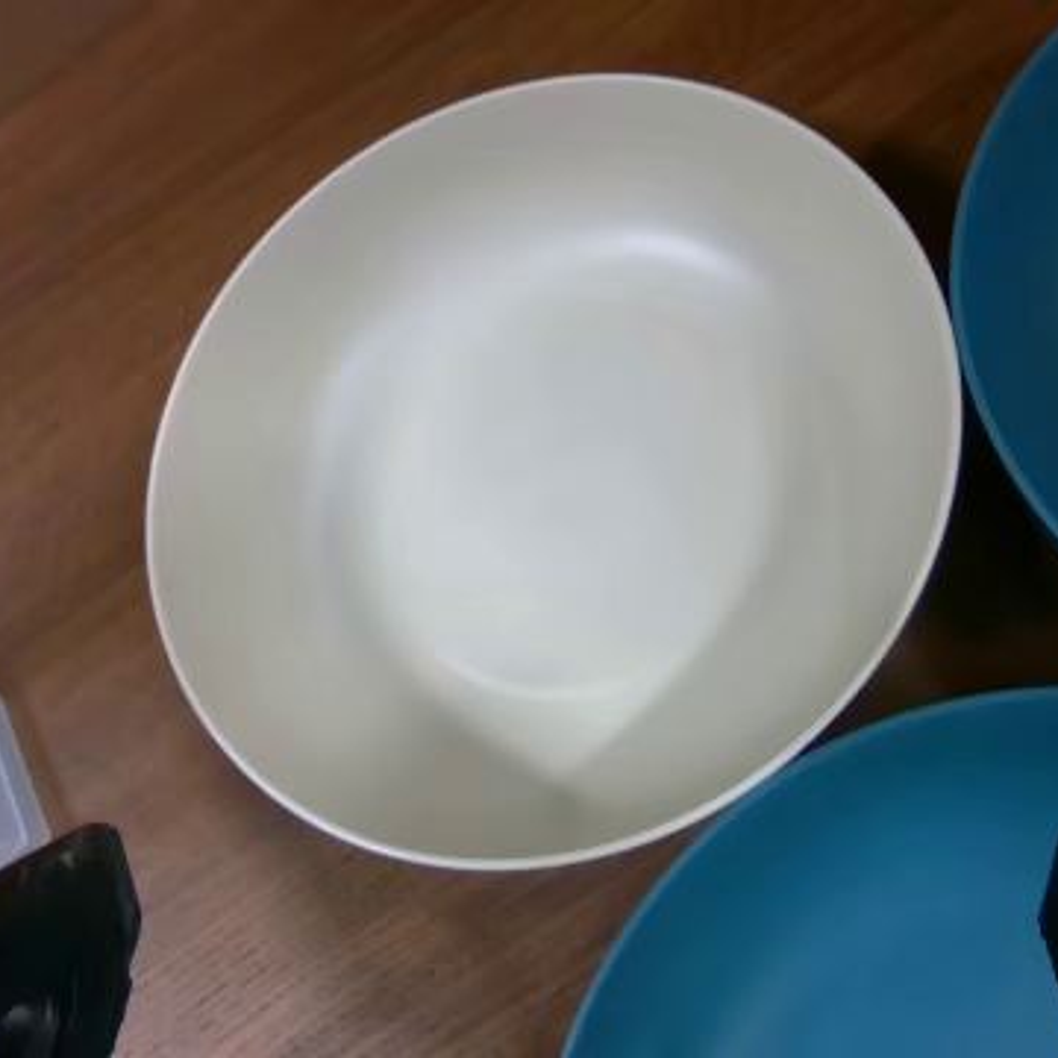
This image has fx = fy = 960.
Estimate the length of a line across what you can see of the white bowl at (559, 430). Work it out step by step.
Physical size ≈ 20.0 cm
Opposite edges: (249, 775), (856, 169)
Size in pixels = sqrt((856 - 249)^2 + (775 - 169)^2) = 858 px
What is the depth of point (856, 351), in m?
0.239
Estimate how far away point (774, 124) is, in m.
0.240
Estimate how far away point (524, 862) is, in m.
0.186
